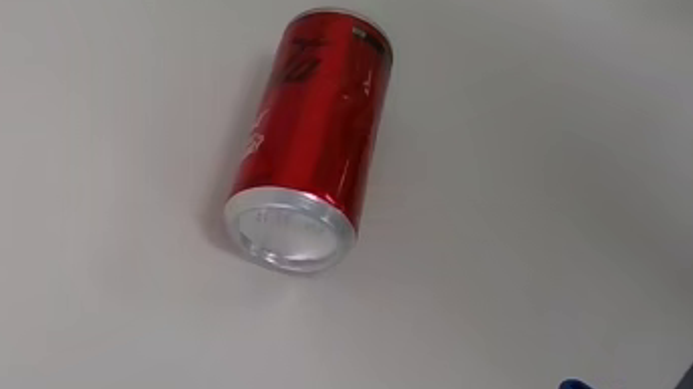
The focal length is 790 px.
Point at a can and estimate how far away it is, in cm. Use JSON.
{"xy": [309, 140], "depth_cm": 29.8}
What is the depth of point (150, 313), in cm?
30.2
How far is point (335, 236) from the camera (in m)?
0.296
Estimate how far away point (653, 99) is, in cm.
42.6
